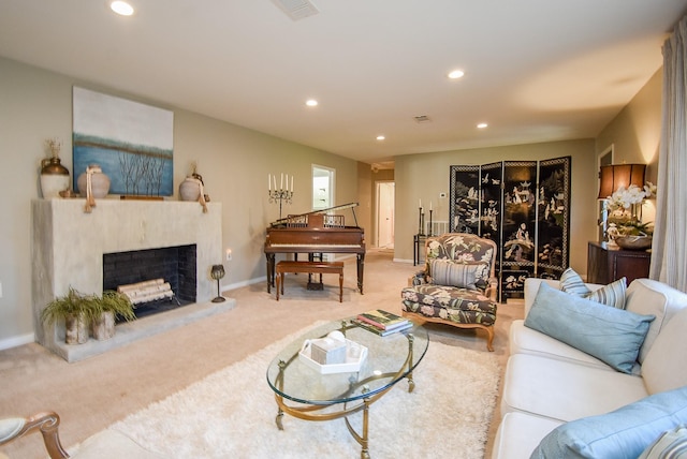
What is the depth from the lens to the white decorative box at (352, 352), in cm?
181.0
